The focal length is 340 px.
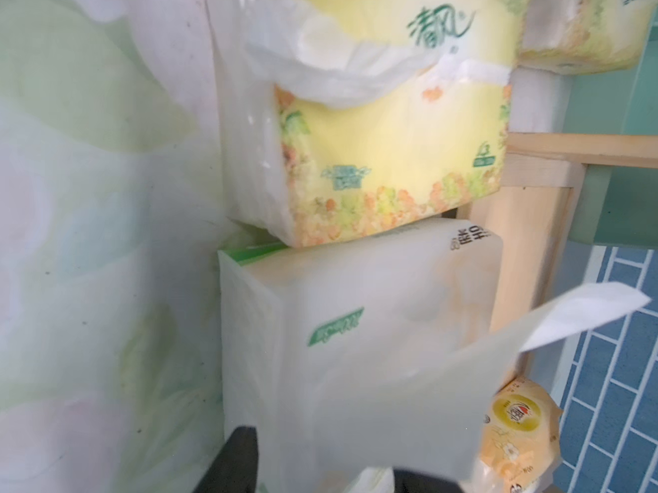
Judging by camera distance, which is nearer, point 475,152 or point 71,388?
point 71,388

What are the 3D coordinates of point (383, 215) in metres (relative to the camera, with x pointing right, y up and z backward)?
(0.019, 0.010, -0.120)

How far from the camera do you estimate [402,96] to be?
0.112 metres

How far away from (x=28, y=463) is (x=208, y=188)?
100 mm

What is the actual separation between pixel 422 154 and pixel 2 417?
0.157 metres

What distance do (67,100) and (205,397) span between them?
0.360ft

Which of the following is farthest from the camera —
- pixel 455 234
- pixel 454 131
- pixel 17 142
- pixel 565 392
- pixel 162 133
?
pixel 565 392

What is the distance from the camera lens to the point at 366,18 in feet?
0.306

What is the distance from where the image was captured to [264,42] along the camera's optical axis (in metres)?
0.080

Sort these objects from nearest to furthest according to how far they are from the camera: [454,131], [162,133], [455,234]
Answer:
[162,133], [454,131], [455,234]

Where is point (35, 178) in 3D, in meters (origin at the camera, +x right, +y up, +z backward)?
(-0.079, 0.017, -0.088)

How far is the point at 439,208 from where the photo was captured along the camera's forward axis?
140mm

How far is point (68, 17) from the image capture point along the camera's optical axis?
0.277 feet

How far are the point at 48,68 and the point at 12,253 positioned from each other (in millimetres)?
47

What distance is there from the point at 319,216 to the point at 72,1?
8.3 cm

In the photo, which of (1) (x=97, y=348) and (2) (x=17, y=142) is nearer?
(2) (x=17, y=142)

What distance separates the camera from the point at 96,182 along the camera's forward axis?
0.316ft

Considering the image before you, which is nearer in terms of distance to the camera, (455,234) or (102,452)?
(102,452)

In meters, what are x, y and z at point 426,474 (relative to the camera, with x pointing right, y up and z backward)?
(0.021, -0.046, -0.074)

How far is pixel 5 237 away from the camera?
3.40 inches

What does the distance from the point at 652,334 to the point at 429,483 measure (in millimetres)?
668

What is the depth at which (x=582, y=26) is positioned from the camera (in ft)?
0.561

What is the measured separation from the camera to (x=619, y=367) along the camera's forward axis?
1.865ft
